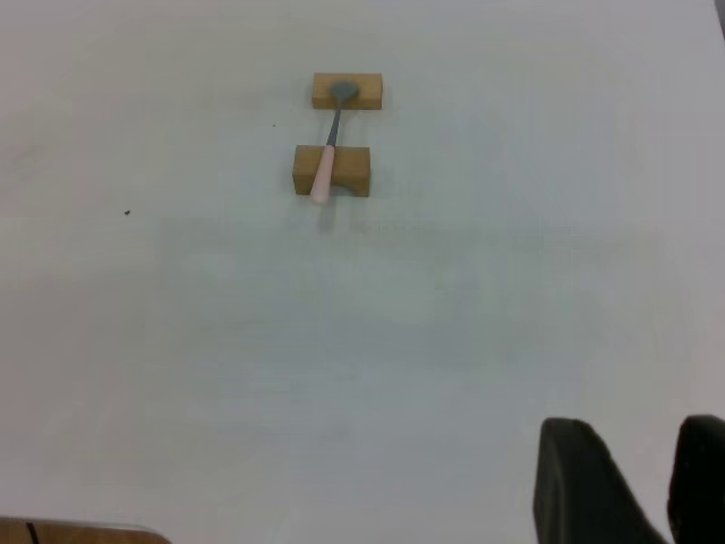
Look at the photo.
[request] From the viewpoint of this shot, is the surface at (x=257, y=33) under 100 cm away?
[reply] yes
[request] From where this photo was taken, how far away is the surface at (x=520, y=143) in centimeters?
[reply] about 61.9 cm
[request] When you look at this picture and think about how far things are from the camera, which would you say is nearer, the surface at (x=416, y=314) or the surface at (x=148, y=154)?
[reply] the surface at (x=416, y=314)
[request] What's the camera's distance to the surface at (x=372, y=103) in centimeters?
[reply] about 64.4 cm
